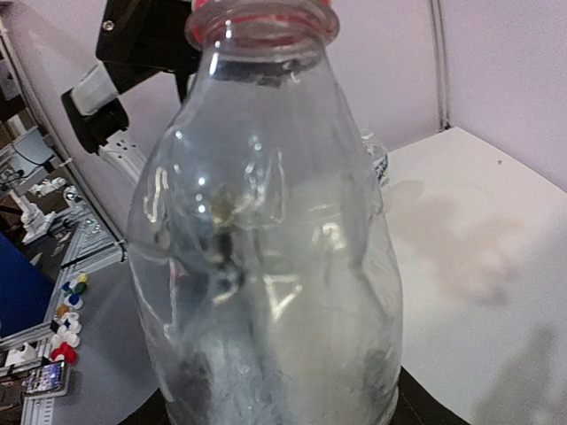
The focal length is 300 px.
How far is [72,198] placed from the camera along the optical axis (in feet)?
3.290

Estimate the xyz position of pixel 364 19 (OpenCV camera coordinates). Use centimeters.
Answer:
(19.5, -47.0, 61.8)

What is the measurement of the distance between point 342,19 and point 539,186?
23.56 inches

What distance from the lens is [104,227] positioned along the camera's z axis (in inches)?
27.85

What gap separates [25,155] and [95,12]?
1.375ft

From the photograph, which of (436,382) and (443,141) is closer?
(436,382)

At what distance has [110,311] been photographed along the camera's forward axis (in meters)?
0.592

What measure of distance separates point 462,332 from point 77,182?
0.848 metres

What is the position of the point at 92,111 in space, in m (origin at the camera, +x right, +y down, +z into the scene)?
(-0.317, -0.166, 0.411)

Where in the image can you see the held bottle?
(266, 248)

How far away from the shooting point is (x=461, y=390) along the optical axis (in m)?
0.301

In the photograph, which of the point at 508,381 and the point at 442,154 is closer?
the point at 508,381

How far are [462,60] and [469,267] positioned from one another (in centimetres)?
57.7

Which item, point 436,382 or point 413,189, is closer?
point 436,382

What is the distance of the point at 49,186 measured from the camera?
0.960 m

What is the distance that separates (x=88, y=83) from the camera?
0.359 m

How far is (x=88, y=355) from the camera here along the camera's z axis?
50.3cm

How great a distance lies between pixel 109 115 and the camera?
0.451 meters
